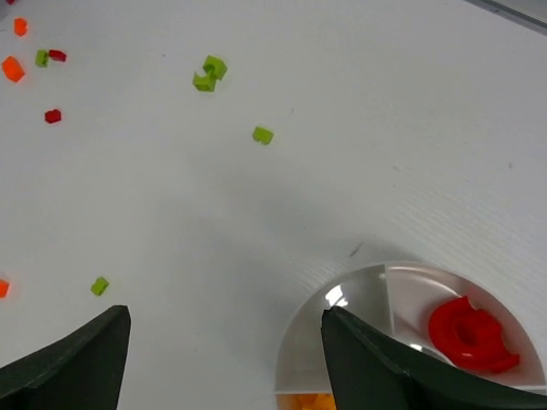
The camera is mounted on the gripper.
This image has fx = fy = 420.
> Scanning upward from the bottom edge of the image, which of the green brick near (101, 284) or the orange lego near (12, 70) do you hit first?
the green brick
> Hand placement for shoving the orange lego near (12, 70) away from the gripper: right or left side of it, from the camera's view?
right
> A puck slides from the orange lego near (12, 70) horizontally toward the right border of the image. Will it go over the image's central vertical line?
yes
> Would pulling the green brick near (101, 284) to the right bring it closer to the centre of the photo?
yes
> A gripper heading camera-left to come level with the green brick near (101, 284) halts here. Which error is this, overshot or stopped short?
stopped short
